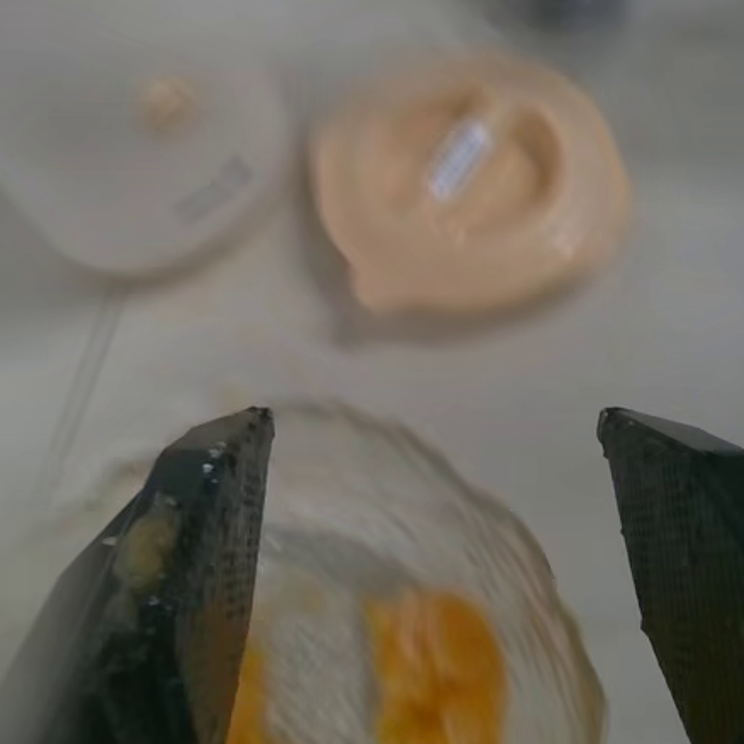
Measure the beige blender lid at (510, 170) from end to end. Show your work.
Physical span ≈ 13.1 cm
Endpoints: (329, 234), (610, 135)
Apparent span = sqrt((610 - 329)^2 + (234 - 135)^2) = 298 px
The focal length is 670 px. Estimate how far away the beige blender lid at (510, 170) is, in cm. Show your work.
Distance = focal length * physical span / apparent span = 670 * 13.1 / 298 = 29.5 cm
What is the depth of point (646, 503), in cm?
8.9
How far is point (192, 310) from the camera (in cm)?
30.3
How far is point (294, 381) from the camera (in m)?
0.281
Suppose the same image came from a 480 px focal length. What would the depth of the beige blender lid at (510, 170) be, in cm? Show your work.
Distance = focal length * physical span / apparent span = 480 * 13.1 / 298 = 21.1 cm
